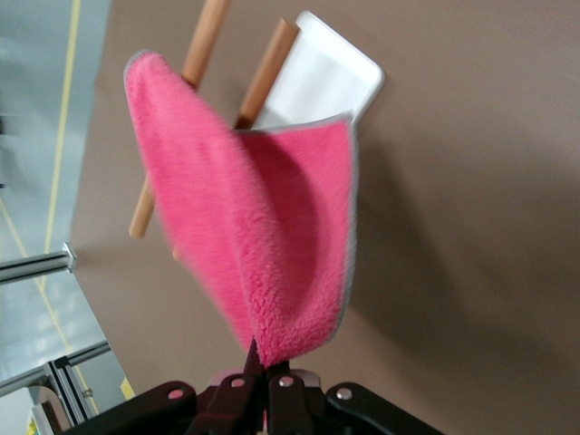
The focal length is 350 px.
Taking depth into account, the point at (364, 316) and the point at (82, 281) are 776 mm apart.
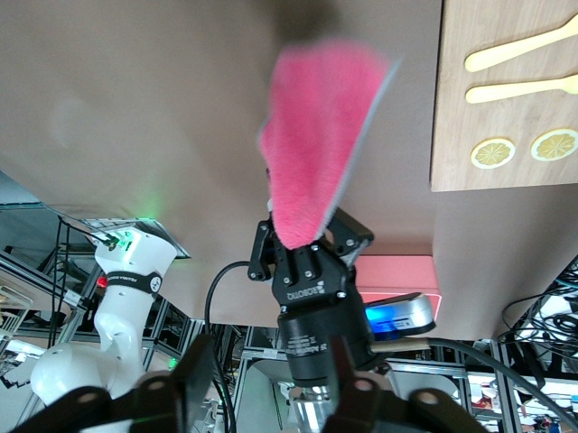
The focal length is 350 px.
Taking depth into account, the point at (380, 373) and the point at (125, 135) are 533 mm apart.
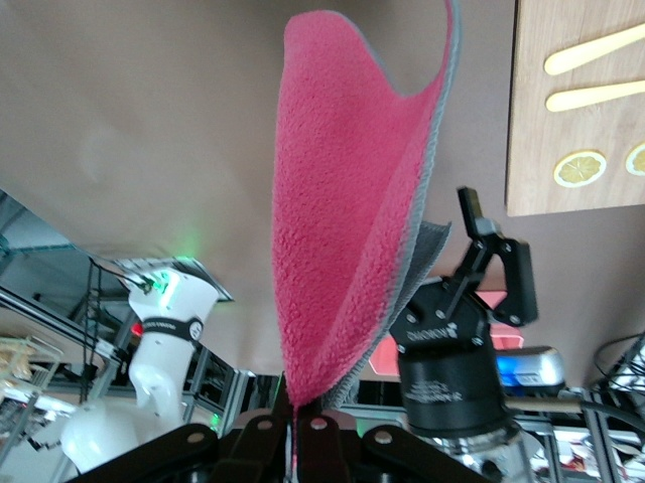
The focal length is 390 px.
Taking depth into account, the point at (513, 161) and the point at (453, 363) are 335 mm apart.
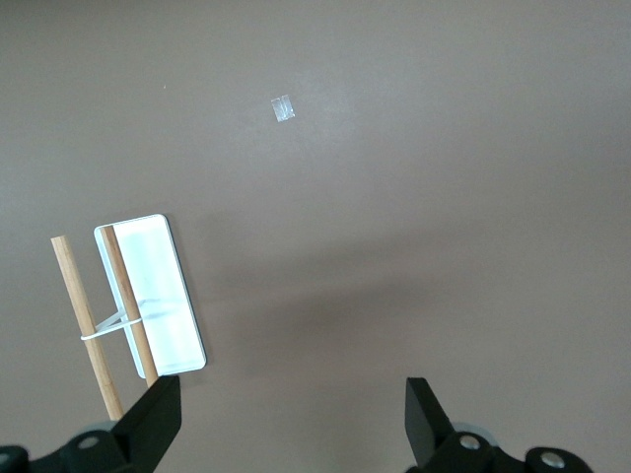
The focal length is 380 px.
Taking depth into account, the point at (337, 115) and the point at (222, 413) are 475 mm apart.
